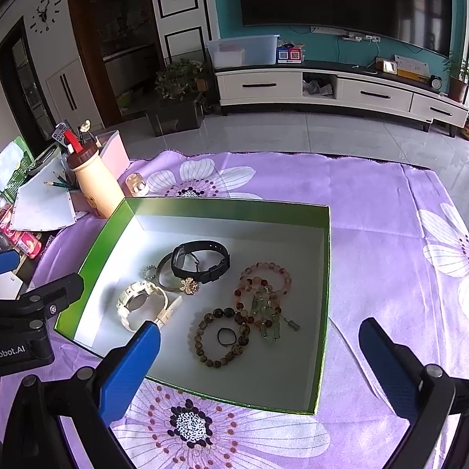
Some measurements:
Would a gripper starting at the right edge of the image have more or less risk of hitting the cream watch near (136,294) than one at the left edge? Less.
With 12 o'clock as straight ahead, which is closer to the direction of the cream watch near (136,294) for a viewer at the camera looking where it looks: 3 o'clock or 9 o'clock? 9 o'clock.
